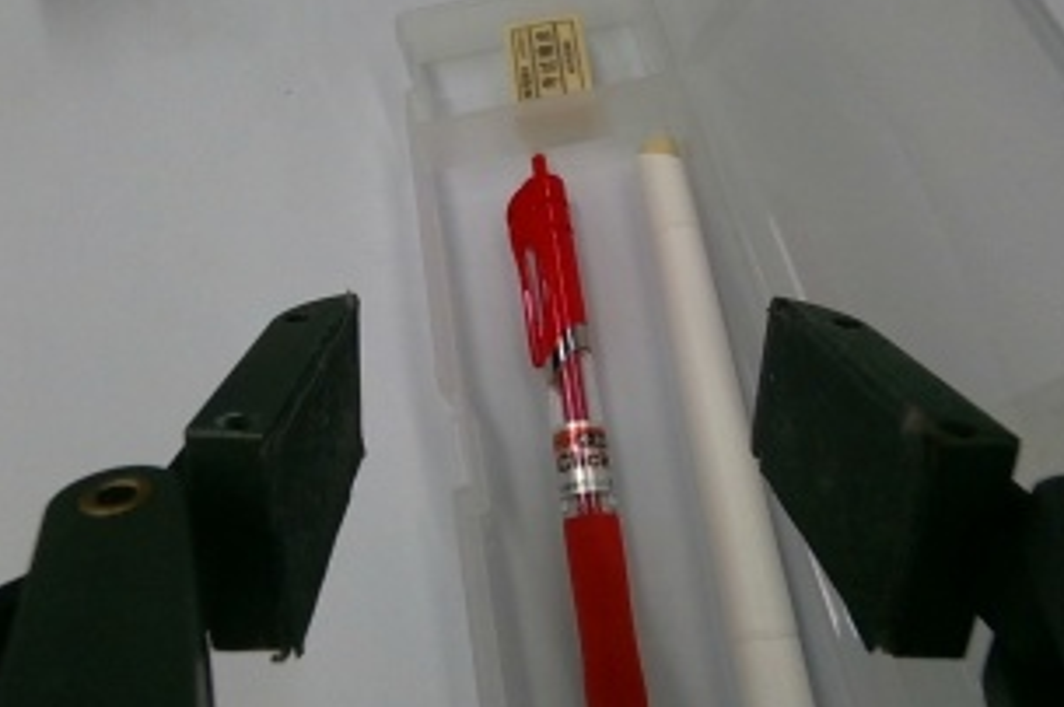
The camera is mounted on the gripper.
Operator: Does the red pen or the white stick sit farther from the camera?
Robot: The red pen.
Operator: From this vantage point, how far off is the small pale eraser at pixel [544, 40]? Round it.
Robot: 21 cm.
Operator: need width of the small pale eraser at pixel [544, 40]
Round it.
Robot: 2 cm.
